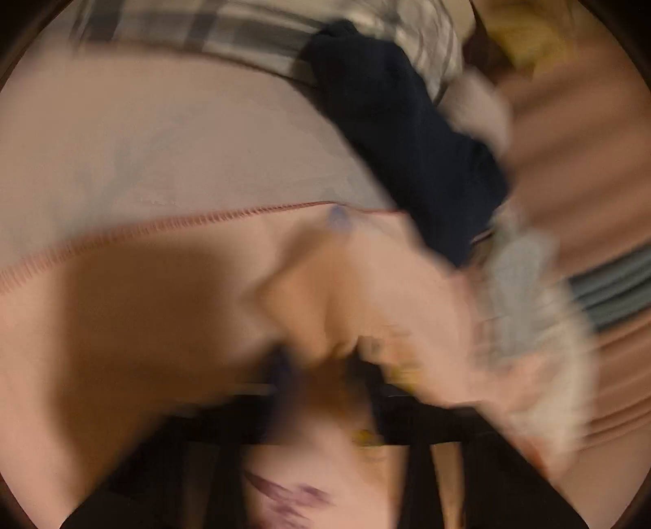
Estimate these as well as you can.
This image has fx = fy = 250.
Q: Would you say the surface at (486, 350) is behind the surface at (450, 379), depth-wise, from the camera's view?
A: yes
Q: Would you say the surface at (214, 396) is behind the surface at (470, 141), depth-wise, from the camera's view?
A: no
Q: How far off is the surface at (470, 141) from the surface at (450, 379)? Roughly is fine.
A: About 30 cm.
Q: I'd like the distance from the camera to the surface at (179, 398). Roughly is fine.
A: Around 9 cm.
